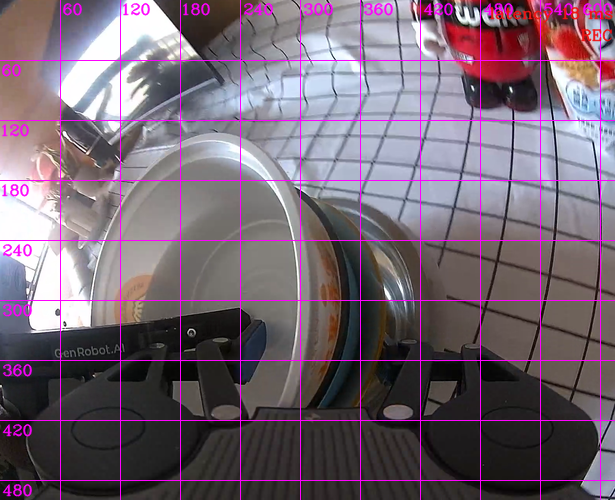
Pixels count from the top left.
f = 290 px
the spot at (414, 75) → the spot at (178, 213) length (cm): 32.6
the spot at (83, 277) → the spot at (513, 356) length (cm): 85.4
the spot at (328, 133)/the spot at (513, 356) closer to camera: spot at (513, 356)
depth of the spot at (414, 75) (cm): 30.2
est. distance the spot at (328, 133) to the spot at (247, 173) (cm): 26.5
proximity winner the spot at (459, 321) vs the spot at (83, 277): spot at (459, 321)
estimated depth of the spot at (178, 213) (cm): 14.3
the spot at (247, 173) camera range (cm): 12.0
